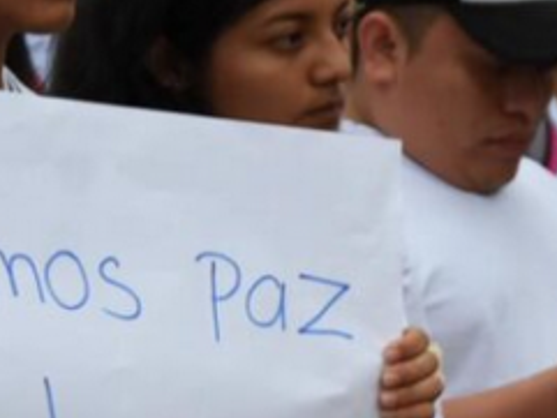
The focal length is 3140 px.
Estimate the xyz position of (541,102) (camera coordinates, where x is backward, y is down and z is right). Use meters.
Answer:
(-4.19, -0.14, 0.35)

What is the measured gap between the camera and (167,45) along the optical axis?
3.59m

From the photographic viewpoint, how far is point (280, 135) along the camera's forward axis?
9.73 feet

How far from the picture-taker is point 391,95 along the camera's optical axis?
4.19m

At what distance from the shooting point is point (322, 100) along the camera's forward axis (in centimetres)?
356

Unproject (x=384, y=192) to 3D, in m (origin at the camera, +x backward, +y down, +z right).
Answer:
(-3.03, -0.02, 0.10)

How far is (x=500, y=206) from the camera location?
406cm

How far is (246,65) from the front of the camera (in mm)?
3534

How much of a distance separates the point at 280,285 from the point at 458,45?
1217 millimetres

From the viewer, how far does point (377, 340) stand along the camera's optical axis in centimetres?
302

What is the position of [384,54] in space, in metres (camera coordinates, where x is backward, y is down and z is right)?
(-4.22, -0.21, 0.14)

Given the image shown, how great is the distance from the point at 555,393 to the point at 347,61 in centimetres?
56

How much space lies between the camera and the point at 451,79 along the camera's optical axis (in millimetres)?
4106

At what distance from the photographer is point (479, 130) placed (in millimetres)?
4068

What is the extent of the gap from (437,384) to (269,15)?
0.62m
